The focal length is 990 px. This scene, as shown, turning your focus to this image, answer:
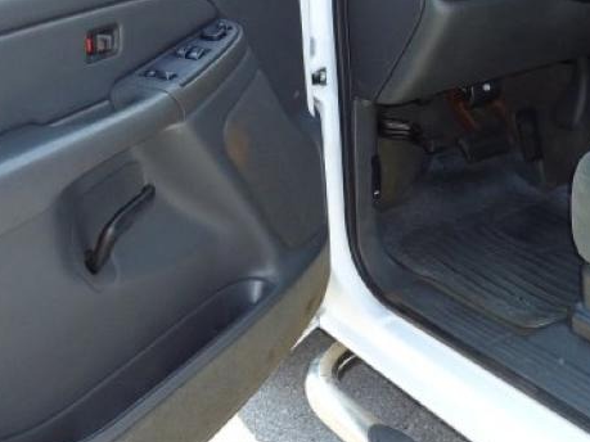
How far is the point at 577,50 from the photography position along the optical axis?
2501 millimetres

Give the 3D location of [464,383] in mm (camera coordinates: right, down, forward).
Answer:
(315, 301, 1832)

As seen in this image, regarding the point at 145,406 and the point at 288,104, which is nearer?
the point at 145,406

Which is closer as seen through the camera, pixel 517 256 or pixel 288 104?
pixel 288 104

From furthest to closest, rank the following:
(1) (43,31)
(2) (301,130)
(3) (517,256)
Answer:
(3) (517,256) > (2) (301,130) > (1) (43,31)

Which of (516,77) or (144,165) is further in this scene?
(516,77)

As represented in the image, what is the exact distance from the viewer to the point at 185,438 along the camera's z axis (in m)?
1.51

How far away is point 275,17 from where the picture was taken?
178 cm

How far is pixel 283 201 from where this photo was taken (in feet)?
5.71

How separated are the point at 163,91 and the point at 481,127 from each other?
152 cm

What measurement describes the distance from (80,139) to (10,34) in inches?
6.5

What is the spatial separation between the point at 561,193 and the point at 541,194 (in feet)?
0.19

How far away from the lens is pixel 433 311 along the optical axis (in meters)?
2.08

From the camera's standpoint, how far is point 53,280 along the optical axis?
135cm

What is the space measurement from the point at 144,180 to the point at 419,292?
0.85 meters

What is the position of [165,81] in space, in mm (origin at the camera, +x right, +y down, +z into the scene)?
(-193, -207, 1482)

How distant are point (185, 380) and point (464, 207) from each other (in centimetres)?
136

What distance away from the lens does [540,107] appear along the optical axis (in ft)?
9.43

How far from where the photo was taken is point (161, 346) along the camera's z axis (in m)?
1.53

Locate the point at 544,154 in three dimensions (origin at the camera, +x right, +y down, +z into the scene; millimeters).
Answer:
(719, -191, 2844)

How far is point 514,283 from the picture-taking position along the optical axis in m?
2.26

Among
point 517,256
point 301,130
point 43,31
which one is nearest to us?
point 43,31

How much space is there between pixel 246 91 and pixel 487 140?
1290mm
